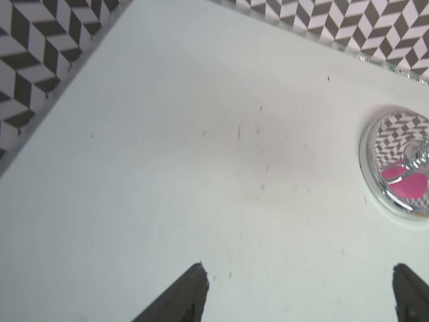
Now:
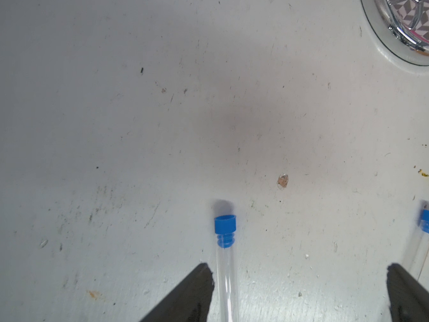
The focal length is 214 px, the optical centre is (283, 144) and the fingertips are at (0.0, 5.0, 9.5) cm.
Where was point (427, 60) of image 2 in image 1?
[424, 218]
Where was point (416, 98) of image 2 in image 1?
[421, 253]
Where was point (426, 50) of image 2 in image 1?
[422, 212]
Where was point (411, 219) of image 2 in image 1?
out of view
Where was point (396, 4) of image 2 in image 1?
[391, 177]
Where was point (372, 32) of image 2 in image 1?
[374, 198]
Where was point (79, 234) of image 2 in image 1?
out of view
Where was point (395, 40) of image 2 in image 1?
[394, 205]
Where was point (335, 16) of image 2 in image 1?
[342, 189]
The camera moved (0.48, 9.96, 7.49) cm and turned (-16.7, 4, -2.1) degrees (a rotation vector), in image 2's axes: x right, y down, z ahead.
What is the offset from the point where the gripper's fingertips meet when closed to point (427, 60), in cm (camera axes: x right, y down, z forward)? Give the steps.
In image 1: (424, 218)
Lens distortion: small, but non-square pixels can throw off triangulation
Depth by eye: about 23.9 cm
Right of the camera: about 16.0 cm
Down from the camera: about -8.8 cm
From the fingertips = (right, down, depth) - fingertips = (16.0, -8.8, 23.9) - (0.0, 5.0, 9.5) = (16.0, -13.8, 14.4) cm
Is that point where the fingertips would close? no
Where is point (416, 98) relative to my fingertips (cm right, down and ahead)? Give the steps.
In image 1: (421, 253)
Lens distortion: small, but non-square pixels can throw off triangulation
Depth by eye: about 24.4 cm
Right of the camera: about 15.1 cm
Down from the camera: about -4.9 cm
From the fingertips = (right, down, depth) - fingertips = (15.1, -4.9, 24.4) - (0.0, 5.0, 9.5) = (15.1, -9.9, 14.9) cm
Is that point where the fingertips would close? no
